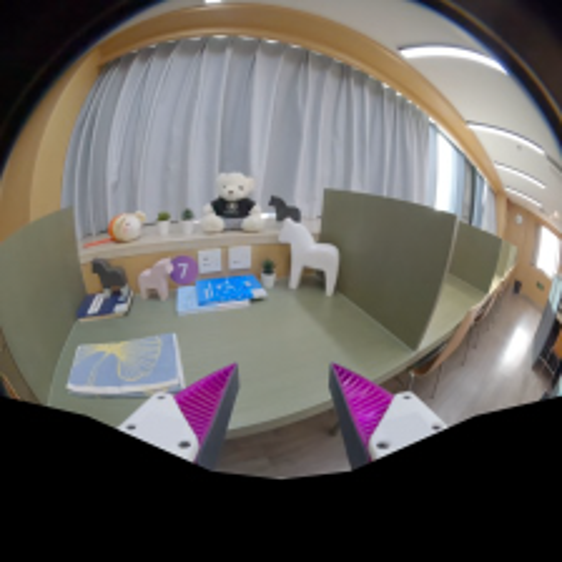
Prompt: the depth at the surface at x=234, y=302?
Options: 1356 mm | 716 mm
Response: 716 mm

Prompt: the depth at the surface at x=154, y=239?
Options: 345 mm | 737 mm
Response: 737 mm

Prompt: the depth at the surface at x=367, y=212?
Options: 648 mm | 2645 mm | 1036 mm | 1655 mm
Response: 648 mm

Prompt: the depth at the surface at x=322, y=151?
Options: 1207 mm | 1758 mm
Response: 1207 mm

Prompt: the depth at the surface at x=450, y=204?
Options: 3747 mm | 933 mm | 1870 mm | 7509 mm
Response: 1870 mm

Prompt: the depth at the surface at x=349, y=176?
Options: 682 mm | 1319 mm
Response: 1319 mm

